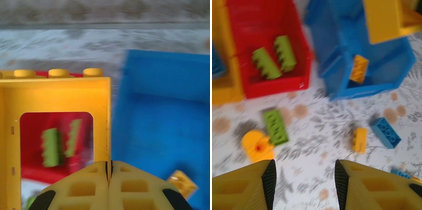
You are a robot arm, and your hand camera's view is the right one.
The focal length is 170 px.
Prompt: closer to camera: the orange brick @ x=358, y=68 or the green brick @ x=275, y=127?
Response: Measured from the camera, the closer of the orange brick @ x=358, y=68 and the green brick @ x=275, y=127 is the green brick.

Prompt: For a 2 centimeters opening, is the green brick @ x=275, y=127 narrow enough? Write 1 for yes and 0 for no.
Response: 0

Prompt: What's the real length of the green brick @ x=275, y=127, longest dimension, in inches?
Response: The true length of the green brick @ x=275, y=127, not its pixel size, is 2.5 inches.

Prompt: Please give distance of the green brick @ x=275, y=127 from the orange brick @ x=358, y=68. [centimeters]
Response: Between the green brick @ x=275, y=127 and the orange brick @ x=358, y=68, the distance is 22.7 centimeters.

